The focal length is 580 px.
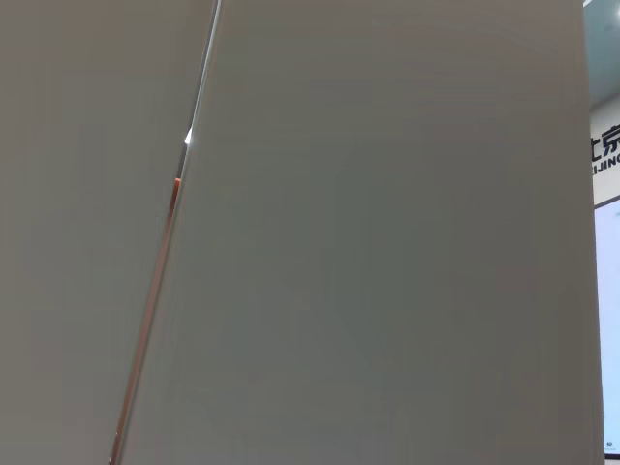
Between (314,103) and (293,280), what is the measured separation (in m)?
0.147

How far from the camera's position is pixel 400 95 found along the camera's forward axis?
0.513m

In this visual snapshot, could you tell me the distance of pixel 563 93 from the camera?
61.8cm

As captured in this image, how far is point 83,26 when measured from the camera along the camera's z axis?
410 mm

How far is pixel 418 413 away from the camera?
1.463 ft

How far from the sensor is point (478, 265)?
1.663 ft

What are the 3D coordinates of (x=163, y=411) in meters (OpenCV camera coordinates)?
(-0.095, 0.110, 0.366)

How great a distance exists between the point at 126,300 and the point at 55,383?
61 mm

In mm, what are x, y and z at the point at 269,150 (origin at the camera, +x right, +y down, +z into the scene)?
(-35, -63, 443)

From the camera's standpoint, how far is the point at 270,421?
1.290 feet

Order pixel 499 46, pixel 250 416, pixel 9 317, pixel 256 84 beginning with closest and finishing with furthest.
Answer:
pixel 9 317 → pixel 250 416 → pixel 256 84 → pixel 499 46

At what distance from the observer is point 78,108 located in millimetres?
394

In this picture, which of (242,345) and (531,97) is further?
(531,97)

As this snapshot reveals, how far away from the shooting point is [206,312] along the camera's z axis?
39.2 cm

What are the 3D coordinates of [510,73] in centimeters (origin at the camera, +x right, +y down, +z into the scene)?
(19.1, -15.9, 58.5)

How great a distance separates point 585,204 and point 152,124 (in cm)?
42.6

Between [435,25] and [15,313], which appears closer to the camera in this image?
[15,313]

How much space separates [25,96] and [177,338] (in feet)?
0.608

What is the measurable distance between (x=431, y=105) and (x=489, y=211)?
10.9 centimetres

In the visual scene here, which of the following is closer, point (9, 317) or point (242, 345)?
point (9, 317)

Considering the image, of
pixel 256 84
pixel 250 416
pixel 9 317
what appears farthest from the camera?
pixel 256 84

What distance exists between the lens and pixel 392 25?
1.733 ft

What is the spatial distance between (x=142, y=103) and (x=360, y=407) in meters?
0.266
